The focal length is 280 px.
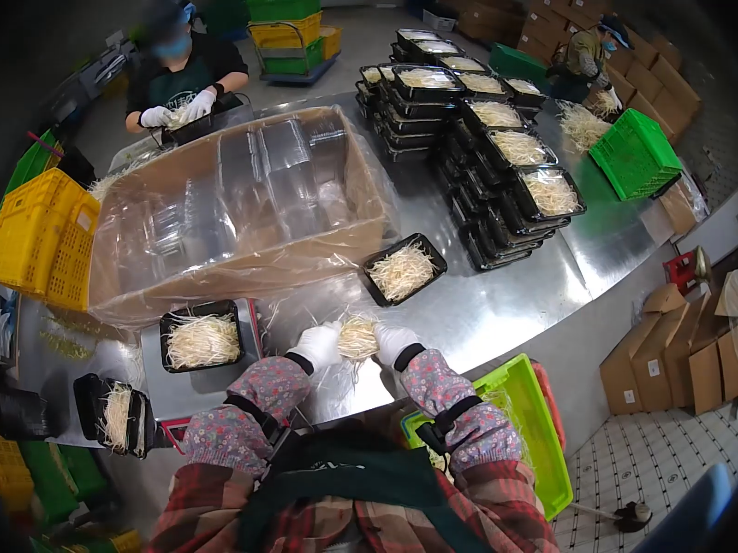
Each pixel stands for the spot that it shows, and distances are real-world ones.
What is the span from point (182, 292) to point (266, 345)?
0.243m

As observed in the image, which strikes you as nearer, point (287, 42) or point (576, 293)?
point (576, 293)

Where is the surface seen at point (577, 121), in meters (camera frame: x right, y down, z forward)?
(1.140, -0.829, 1.053)

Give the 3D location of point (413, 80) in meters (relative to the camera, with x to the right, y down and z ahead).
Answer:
(0.119, -0.505, 0.597)

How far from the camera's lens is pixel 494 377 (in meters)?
0.696

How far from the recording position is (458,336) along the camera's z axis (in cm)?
65.8

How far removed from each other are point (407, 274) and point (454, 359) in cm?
23.1

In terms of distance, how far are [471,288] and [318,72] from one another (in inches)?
104.03

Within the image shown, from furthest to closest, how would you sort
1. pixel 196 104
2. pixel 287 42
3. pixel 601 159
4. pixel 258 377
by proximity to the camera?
pixel 287 42 > pixel 601 159 > pixel 196 104 > pixel 258 377

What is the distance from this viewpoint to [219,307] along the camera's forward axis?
49.5 cm

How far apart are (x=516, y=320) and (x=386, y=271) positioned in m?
0.380

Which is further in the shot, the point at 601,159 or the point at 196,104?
the point at 601,159

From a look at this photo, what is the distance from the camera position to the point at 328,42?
212.9 centimetres

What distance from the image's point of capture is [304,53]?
1.843 m

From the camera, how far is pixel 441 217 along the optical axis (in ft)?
2.656

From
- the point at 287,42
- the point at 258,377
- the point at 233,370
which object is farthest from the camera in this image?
the point at 287,42

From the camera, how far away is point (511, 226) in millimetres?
568

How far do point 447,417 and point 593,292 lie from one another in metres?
0.742

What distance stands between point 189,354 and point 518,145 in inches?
31.78

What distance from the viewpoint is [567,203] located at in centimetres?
47.3

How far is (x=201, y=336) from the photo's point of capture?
1.497 feet

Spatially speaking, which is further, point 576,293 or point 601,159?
point 601,159

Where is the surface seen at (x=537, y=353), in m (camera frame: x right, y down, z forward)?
(1.061, 0.488, 1.514)
